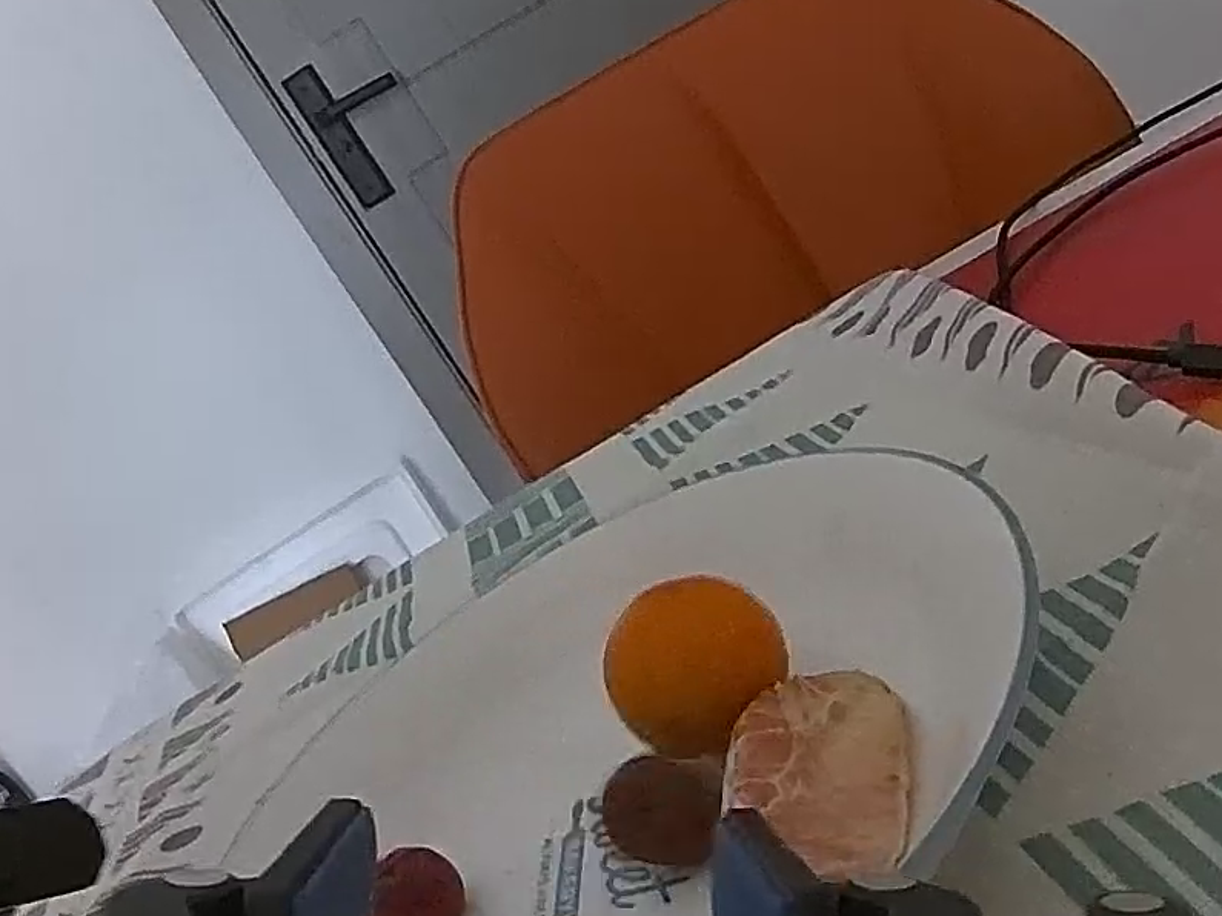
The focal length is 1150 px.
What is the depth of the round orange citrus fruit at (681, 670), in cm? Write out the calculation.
Real size ≈ 4.0 cm
Endpoints: (631, 730), (748, 593)
Size in pixels = √((748 - 631)² + (730 - 593)²) = 180 px
Depth = focal length · real size / size in pixels = 1150 · 4.0 / 180 = 25.6 cm
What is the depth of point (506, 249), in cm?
74.4
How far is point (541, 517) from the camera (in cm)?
49.5
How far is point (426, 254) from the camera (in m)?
1.670
